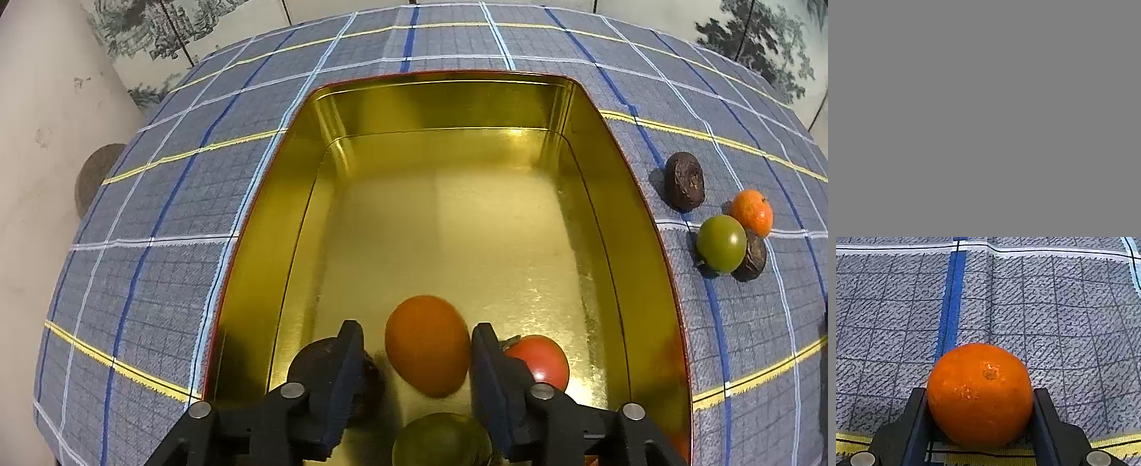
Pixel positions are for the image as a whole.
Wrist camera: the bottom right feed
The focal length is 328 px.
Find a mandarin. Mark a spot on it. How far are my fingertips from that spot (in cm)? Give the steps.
Where the fingertips would meet: at (980, 404), depth ≈ 12.9 cm
Mandarin: at (979, 393), depth ≈ 10.1 cm
Forward = object depth − fingertip depth = 10.1 − 12.9 = -2.8 cm
Right of the fingertips ≈ 0.0 cm
Down from the fingertips ≈ -1.1 cm
Distance = √(forward² + right² + down²) = √((-2.8)² + 0.0² + (-1.1)²) = 3.0 cm
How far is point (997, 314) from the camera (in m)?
0.15
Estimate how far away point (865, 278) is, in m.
0.17
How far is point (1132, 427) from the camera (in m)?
0.12
